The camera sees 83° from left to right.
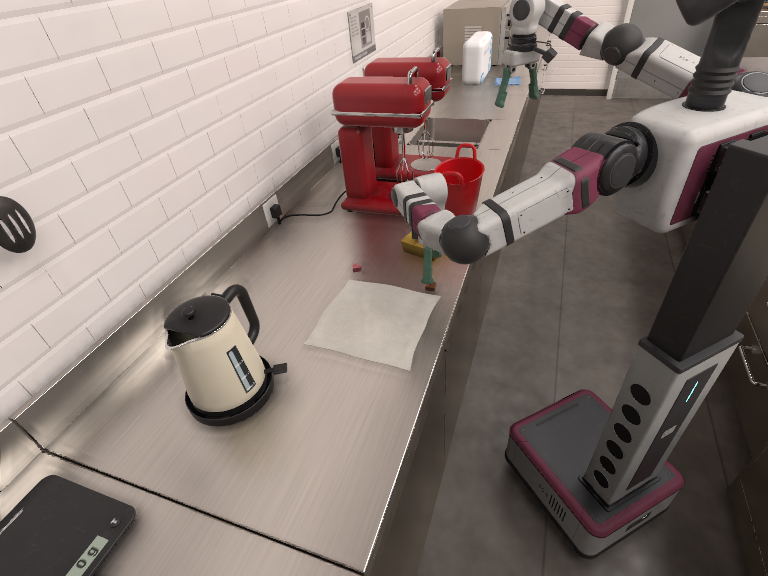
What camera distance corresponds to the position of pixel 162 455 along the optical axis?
0.820 meters

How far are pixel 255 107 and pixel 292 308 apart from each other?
649mm

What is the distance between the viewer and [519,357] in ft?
6.895

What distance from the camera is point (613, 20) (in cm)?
462.8

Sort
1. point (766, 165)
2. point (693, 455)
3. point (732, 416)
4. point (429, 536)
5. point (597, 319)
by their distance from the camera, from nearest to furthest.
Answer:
point (766, 165), point (429, 536), point (693, 455), point (732, 416), point (597, 319)

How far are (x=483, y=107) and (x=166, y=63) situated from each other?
1.698 metres

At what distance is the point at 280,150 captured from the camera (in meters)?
1.473

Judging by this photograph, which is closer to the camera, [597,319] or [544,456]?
[544,456]

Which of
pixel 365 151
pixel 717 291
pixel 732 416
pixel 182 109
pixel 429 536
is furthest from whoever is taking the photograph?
pixel 732 416

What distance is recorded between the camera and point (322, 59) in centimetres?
163.7

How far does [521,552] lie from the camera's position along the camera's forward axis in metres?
1.447

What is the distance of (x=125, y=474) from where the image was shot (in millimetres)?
796

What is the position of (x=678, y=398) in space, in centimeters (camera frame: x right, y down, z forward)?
(68.4, 25.7, 100.5)

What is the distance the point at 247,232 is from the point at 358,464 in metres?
0.840

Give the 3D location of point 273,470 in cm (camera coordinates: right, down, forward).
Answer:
(-19.9, 32.8, 77.9)

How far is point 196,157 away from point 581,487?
1.488 m

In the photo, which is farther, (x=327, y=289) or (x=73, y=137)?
(x=327, y=289)

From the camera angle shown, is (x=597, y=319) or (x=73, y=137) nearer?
(x=73, y=137)

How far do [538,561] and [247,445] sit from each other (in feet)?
3.750

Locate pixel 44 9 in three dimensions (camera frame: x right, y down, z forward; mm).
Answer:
(-589, -483, 751)

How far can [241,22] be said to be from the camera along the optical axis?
1204 millimetres

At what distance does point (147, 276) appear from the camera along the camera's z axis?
3.408 feet

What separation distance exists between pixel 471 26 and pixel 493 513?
2821mm
